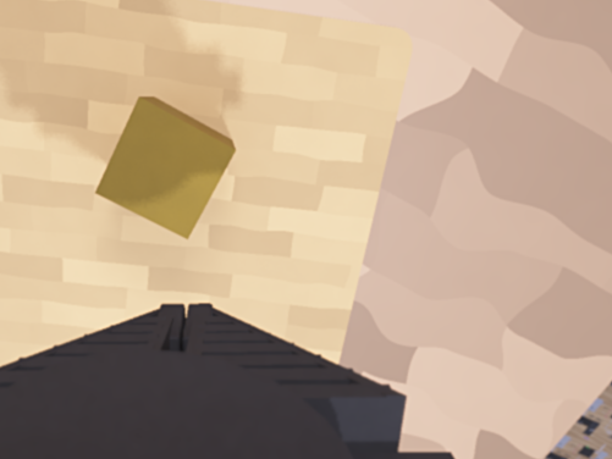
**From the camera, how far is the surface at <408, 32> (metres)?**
0.252

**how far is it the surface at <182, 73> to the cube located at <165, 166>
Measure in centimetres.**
6.6

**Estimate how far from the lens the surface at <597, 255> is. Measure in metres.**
0.318

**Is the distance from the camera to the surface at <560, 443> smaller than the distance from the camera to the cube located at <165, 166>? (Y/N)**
N

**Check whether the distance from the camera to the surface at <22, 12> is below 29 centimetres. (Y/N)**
Y

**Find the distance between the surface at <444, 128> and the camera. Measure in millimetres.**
272

